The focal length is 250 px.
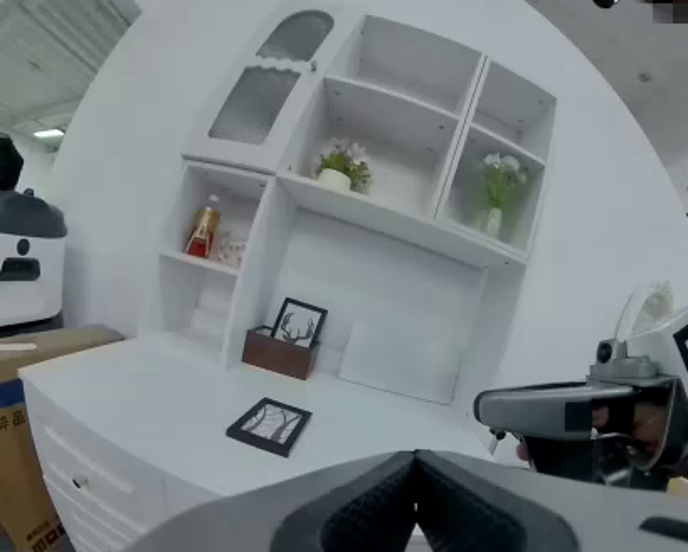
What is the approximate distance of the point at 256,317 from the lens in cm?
77.9

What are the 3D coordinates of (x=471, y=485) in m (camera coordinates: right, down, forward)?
(0.037, 0.066, 0.056)

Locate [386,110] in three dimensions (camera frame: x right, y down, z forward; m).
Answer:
(0.103, -0.496, 0.706)

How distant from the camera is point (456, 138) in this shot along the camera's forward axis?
0.614 meters

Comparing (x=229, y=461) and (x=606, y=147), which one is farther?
(x=606, y=147)

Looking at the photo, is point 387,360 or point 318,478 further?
point 387,360

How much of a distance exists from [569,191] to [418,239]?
702mm

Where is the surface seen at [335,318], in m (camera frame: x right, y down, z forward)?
(-0.030, 0.142, 0.850)

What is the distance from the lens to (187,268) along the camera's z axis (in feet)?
2.638

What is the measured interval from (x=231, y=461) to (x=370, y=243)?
0.716 metres

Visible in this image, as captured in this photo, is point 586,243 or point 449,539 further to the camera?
point 586,243

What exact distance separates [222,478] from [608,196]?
1.569 metres

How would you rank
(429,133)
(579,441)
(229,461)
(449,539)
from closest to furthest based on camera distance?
1. (449,539)
2. (579,441)
3. (229,461)
4. (429,133)

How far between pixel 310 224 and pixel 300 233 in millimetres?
44

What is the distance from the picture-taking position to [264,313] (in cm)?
84.4

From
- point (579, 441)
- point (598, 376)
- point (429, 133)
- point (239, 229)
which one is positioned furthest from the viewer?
point (239, 229)

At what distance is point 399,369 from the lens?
2.593 feet

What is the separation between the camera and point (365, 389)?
29.36 inches

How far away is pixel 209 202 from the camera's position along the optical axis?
780mm

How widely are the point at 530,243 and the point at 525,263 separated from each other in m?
0.060

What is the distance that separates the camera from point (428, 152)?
82.0 centimetres

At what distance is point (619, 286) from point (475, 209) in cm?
82.3

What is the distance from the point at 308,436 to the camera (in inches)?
16.96
